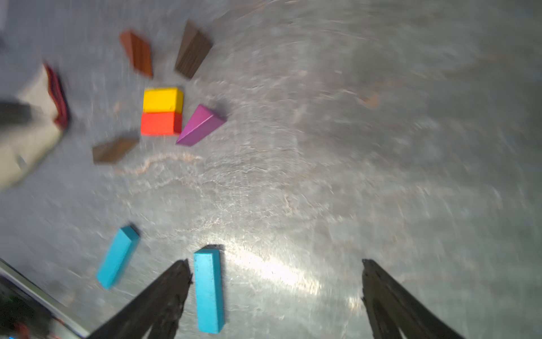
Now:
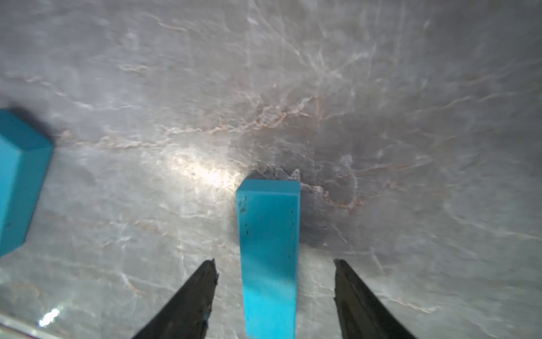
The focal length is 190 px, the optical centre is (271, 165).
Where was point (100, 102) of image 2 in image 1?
[157, 221]
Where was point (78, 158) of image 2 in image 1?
[147, 242]
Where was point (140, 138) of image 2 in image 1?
[168, 234]
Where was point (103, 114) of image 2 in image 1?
[158, 225]
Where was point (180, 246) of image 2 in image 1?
hidden
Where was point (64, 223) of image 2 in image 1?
[136, 271]
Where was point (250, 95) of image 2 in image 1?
[202, 218]
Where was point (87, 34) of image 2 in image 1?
[157, 201]
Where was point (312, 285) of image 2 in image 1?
[230, 303]
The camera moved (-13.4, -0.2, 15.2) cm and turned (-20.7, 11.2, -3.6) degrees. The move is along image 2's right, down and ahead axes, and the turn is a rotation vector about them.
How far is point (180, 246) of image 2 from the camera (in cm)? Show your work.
Same point in image 1: hidden, so can't triangulate
Estimated depth ≈ 11.6 cm
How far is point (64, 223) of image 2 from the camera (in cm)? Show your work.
Same point in image 1: (136, 271)
Lens distortion: small, but non-square pixels can throw off triangulation
Estimated depth ≈ 12.0 cm
